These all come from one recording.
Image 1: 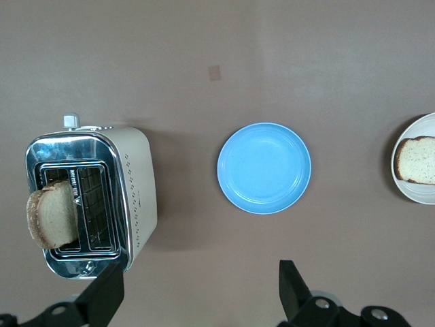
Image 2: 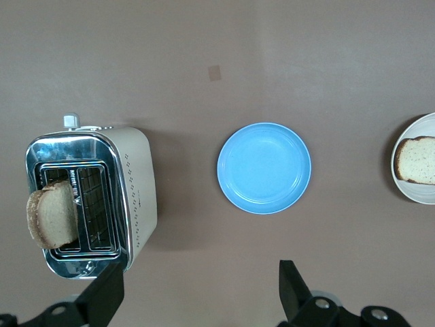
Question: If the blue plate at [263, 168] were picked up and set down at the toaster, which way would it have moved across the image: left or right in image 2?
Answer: left

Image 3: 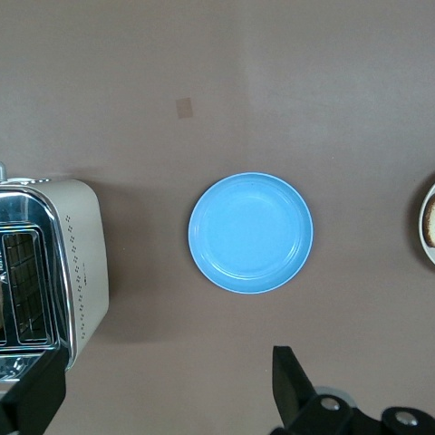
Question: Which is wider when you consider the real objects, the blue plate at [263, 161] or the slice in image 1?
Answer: blue plate

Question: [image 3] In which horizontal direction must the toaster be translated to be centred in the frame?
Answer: right

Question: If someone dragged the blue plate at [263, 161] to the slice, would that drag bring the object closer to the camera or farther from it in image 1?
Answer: closer

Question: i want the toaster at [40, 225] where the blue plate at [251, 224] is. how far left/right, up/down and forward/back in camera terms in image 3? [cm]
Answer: 27.2 to the right, 0.1 up and 17.1 forward

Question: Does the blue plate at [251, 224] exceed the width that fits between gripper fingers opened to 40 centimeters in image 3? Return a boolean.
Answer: False

